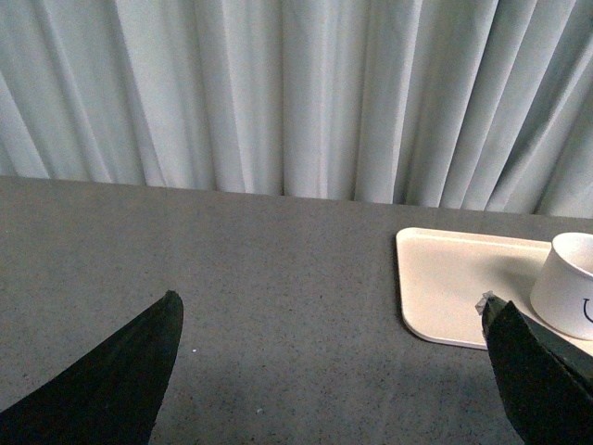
The z-distance from the camera to the surface at (135, 285) is forty-seven centimetres.
From the viewpoint of this photo, the surface at (325, 81) is fifty-seven centimetres away.
The z-distance from the camera to the surface at (237, 59) is fifty-seven centimetres.
In this image, the depth of the surface at (70, 248) is roughly fifty-four centimetres.
The z-distance from the camera to the surface at (359, 55) is fifty-six centimetres.
The estimated depth of the surface at (136, 145) from the camera is sixty-seven centimetres.
The distance between the lens and the surface at (461, 76) is fifty-two centimetres.
